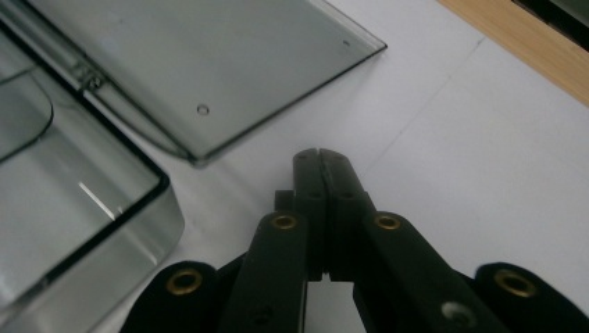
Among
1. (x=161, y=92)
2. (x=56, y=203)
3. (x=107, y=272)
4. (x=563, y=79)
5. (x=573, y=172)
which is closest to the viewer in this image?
(x=107, y=272)

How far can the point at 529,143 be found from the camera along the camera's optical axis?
0.478 ft

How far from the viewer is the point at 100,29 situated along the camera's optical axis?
127 mm

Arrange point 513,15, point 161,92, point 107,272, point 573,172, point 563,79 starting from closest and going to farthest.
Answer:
point 107,272, point 161,92, point 573,172, point 563,79, point 513,15

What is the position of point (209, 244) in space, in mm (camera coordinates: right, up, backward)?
(-27, -26, -99)

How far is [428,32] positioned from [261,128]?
0.117 meters

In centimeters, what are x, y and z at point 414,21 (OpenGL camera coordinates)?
(7.1, 8.3, -17.0)

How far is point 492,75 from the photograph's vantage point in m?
0.162

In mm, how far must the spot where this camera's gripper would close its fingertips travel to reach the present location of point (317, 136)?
22

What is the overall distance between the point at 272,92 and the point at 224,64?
0.99 inches

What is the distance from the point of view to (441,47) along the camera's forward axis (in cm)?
16.4

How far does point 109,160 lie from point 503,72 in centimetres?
19.6

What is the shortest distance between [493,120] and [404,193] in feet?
0.230

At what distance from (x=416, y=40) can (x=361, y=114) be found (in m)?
0.065

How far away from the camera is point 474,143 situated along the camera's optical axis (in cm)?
13.9

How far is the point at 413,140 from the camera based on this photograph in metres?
0.133

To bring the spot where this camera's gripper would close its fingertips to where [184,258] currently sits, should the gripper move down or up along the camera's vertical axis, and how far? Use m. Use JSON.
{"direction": "down", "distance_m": 0.026}

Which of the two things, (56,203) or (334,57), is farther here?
(334,57)

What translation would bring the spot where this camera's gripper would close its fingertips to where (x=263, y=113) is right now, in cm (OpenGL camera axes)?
(-2.0, 2.6, -1.4)

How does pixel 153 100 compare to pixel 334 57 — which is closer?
pixel 153 100

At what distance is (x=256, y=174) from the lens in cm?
11.3

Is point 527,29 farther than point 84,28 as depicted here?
Yes

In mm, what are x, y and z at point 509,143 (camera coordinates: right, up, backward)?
(105, 11, -143)

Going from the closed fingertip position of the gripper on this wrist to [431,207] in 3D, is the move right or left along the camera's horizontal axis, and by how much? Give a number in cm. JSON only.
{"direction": "right", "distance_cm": 4.8}

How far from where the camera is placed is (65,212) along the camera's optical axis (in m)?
0.094

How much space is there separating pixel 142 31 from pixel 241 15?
0.046 metres

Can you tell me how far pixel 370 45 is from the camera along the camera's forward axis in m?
0.154
